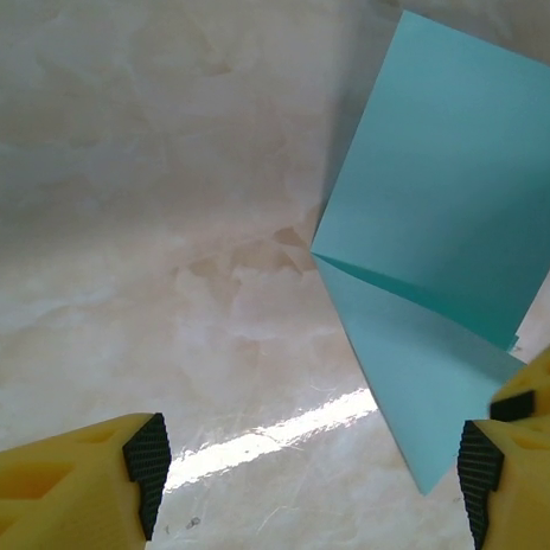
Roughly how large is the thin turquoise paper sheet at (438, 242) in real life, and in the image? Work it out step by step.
Real span ≈ 15.5 cm
Endpoints: (374, 393), (519, 55)
Apparent span = √((519 - 374)² + (393 - 55)²) = 368 px
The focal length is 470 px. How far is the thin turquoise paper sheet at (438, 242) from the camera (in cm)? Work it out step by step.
Depth = focal length · real span / apparent span = 470 · 15.5 / 368 = 19.8 cm
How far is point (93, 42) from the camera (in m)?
0.160
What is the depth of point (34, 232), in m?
0.156
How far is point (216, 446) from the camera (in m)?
0.188
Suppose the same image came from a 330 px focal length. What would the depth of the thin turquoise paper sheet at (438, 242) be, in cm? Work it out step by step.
Depth = focal length · real span / apparent span = 330 · 15.5 / 368 = 13.9 cm
